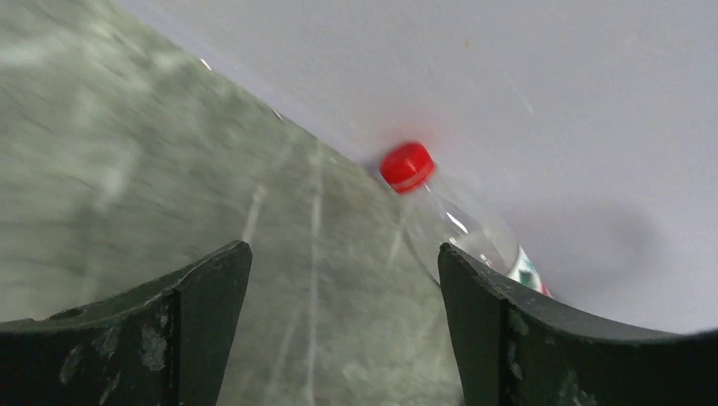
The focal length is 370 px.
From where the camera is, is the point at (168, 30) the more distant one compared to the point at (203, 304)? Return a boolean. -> True
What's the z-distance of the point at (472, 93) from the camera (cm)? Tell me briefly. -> Somewhere near 19.6 cm.
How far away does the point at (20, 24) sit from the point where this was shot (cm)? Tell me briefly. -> It's roughly 12.7 cm from the lens.
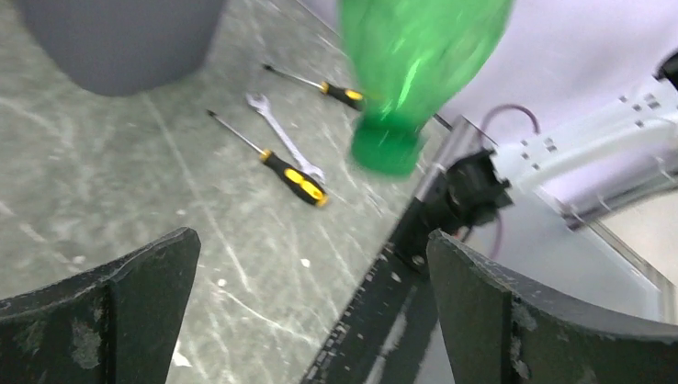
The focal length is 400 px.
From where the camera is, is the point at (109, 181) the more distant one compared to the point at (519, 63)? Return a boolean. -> False
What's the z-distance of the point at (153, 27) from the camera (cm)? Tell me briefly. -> Somewhere near 42.7 cm.
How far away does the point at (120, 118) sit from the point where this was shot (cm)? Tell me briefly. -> It's roughly 47.8 cm from the lens.
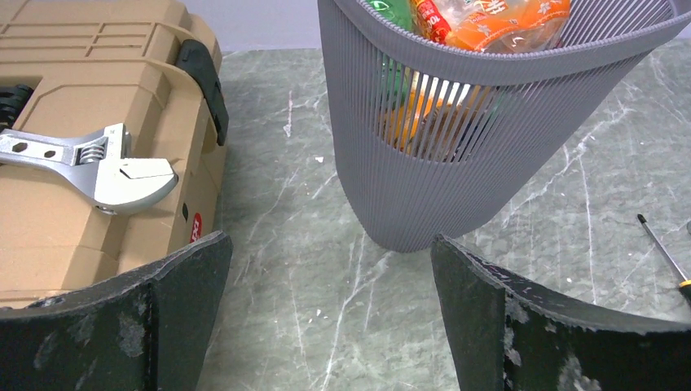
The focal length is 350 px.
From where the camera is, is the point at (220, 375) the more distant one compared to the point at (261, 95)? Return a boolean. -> False
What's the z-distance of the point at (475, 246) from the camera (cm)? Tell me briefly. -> Somewhere near 45.1 cm.
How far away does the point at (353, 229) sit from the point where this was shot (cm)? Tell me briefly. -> It's roughly 46.0 cm from the lens.
